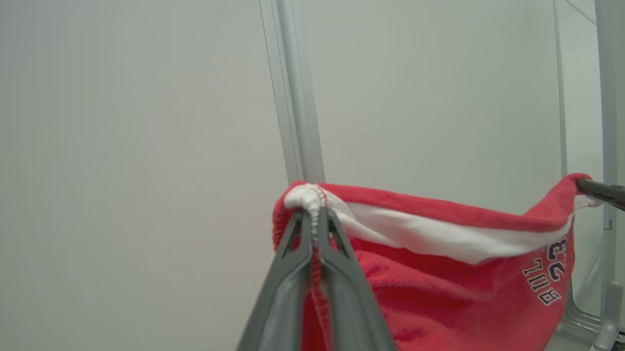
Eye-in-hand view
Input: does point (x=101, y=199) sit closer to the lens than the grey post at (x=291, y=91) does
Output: yep
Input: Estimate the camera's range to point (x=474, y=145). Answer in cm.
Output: 66.1 cm
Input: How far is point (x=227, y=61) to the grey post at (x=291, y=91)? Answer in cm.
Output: 10.0 cm
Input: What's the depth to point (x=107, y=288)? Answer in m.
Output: 0.289 m
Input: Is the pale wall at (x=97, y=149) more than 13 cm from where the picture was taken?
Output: yep
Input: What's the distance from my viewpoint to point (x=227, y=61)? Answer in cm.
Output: 35.8 cm
